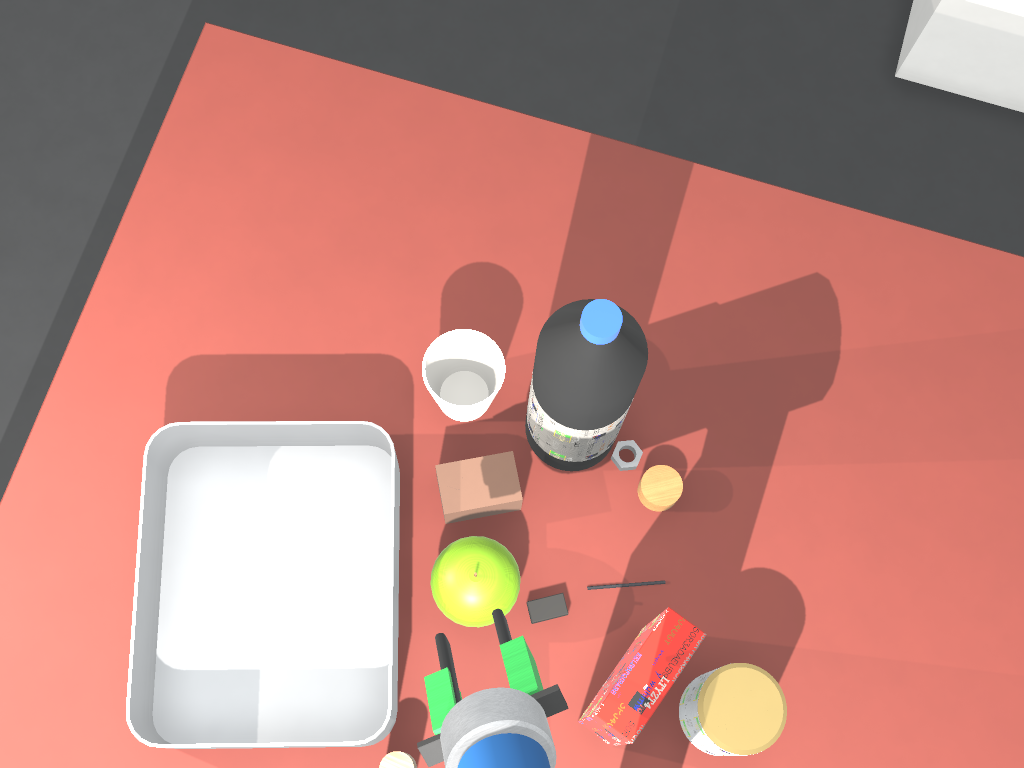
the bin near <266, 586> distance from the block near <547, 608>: 25.8 centimetres
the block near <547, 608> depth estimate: 116.9 centimetres
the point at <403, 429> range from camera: 122.7 centimetres
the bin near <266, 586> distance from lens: 117.8 centimetres
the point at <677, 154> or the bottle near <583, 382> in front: the bottle near <583, 382>
